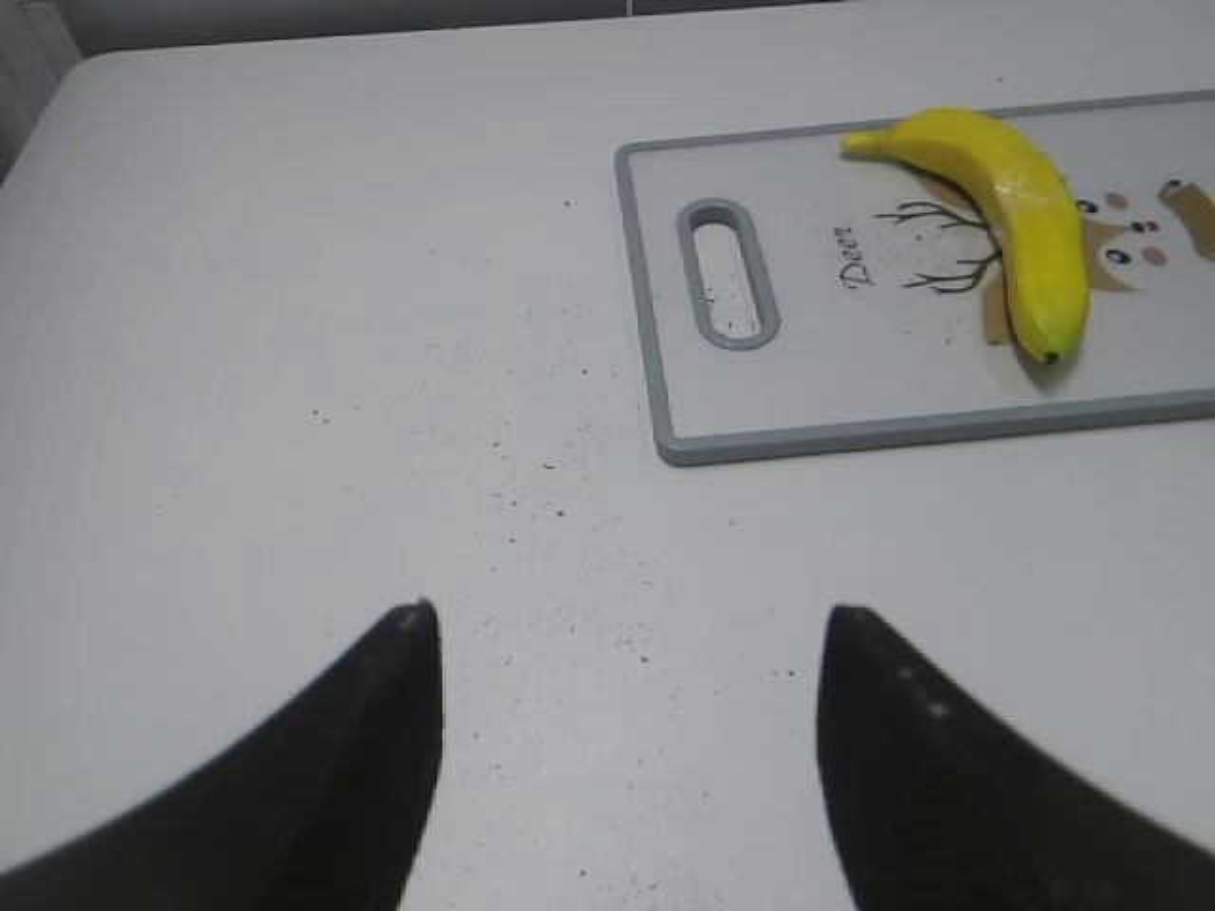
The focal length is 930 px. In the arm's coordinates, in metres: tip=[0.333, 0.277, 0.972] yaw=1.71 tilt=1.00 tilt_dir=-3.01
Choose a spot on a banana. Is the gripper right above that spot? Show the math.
Banana: at (969, 147)
Where the gripper would land: below the image
Error right in the image ~ 0.177 m
Error up in the image ~ 0.356 m
Image right, in the arm's axes = (cos(yaw), sin(yaw)) = (cos(1.71), sin(1.71)) = (-0.139, 0.990)
Image up, in the arm's axes = (-sin(yaw), cos(yaw)) = (-0.990, -0.139)
Move = error right * image right + error up * image up = 0.177 * (-0.139, 0.990) + 0.356 * (-0.990, -0.139) = (-0.377, 0.126) m
Goal = tip + move = (0.333, 0.277) + (-0.377, 0.126) = (-0.044, 0.403) m
Length of the move = sqrt((-0.377)**2 + 0.126**2) = 0.397 m
Lined up (within 0.02 m)? 0.397 >= 0.02, so no
